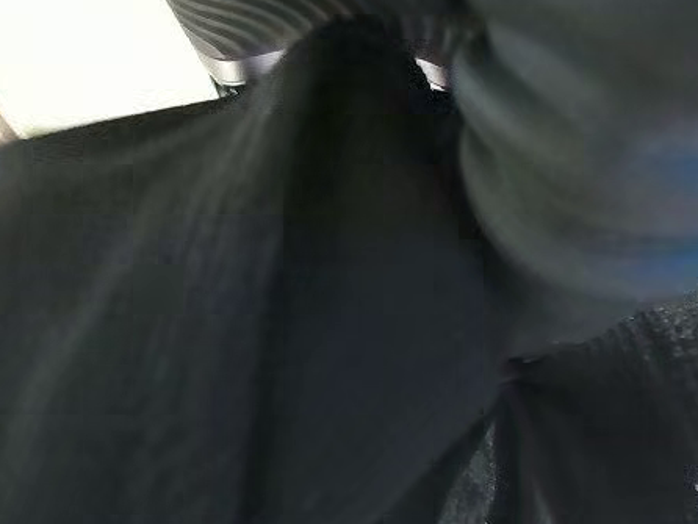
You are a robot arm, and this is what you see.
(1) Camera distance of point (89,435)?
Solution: about 7cm
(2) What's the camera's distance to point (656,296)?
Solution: about 6cm
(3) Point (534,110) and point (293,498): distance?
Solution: about 6cm
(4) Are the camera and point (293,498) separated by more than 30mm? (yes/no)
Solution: yes
